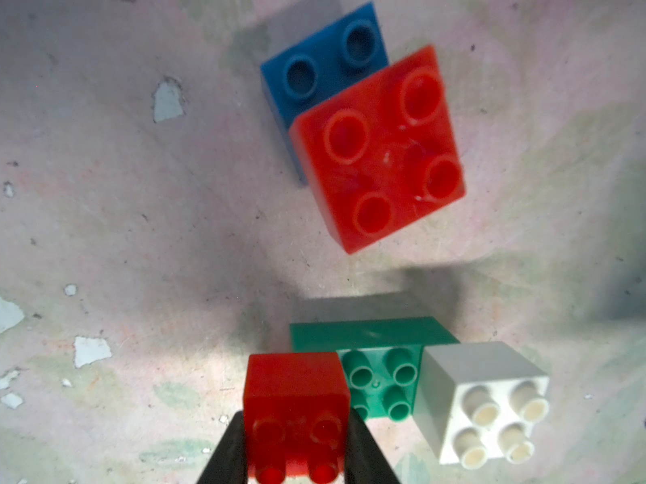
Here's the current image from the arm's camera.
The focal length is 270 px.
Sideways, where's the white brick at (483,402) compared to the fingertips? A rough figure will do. Looks like 2in to the right.
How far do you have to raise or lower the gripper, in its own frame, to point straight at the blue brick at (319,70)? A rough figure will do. 4in up relative to the gripper axis.
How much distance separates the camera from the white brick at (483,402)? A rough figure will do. It's roughly 3in from the lens.
